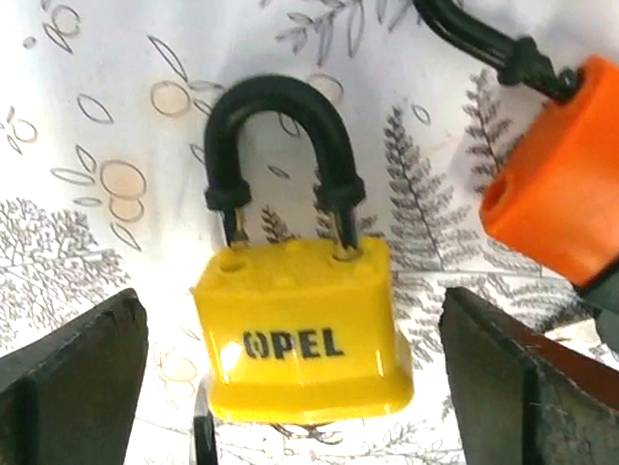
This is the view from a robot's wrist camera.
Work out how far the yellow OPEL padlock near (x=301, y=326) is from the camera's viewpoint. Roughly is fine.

It's 14 cm away.

